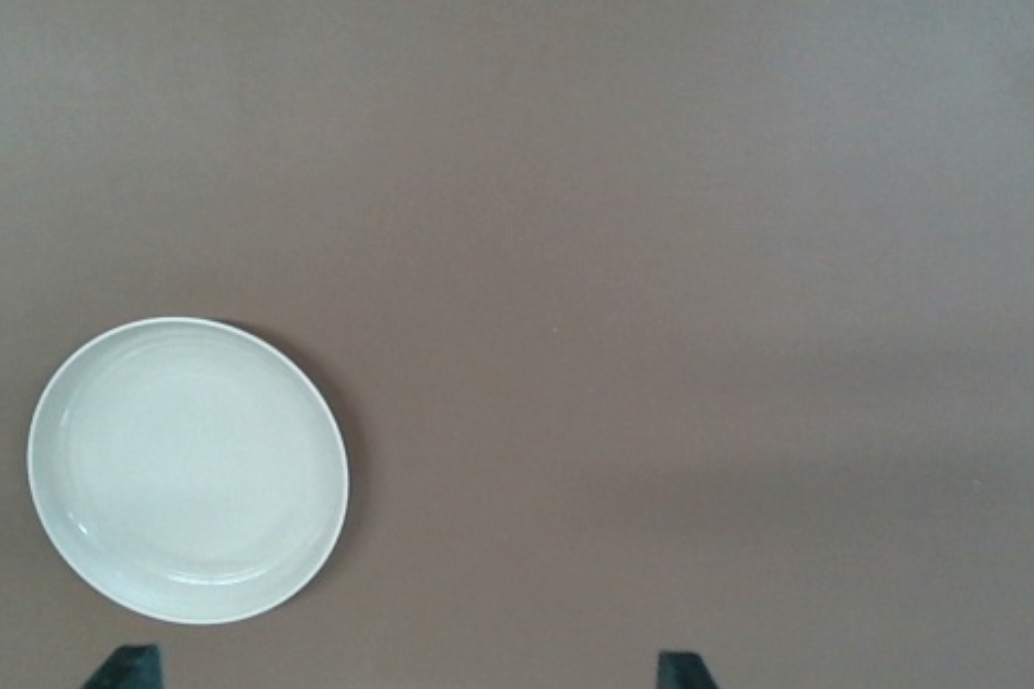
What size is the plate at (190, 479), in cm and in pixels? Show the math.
True size ~ 19.6 cm
Edges: (29, 470), (346, 470)
Apparent size = 346 - 29 = 317 px
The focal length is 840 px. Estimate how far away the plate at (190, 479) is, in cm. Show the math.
Distance = focal length * true size / apparent size = 840 * 19.6 / 317 = 51.9 cm
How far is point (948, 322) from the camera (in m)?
0.51
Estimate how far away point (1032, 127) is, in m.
0.48
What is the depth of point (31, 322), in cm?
52.0
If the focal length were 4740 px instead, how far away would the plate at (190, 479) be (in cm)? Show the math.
Distance = focal length * true size / apparent size = 4740 * 19.6 / 317 = 293.1 cm
